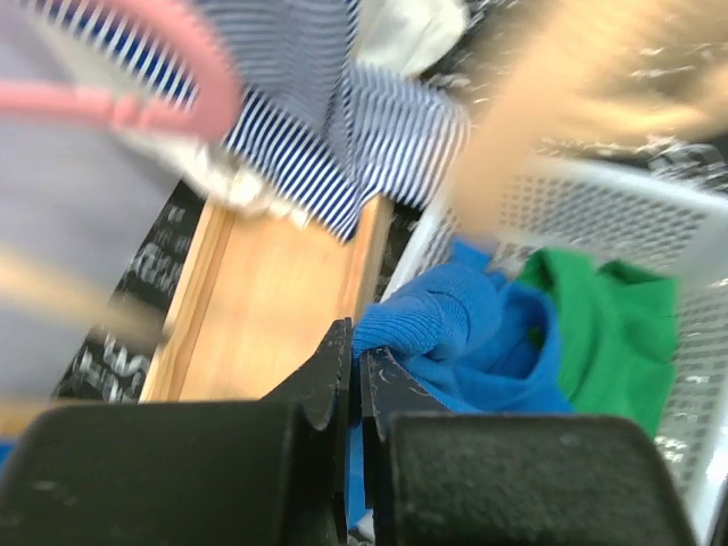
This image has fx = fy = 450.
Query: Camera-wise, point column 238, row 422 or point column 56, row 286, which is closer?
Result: Point column 238, row 422.
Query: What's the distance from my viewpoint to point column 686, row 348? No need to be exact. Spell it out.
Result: Three hundred sixty-three millimetres.
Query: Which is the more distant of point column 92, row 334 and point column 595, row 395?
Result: Point column 92, row 334.
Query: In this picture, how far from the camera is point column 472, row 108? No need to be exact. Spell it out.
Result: Five hundred sixty-five millimetres.
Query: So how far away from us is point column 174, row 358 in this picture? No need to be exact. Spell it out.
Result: Five hundred thirty-two millimetres.
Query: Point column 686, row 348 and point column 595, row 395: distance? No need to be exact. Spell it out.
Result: One hundred fourteen millimetres.
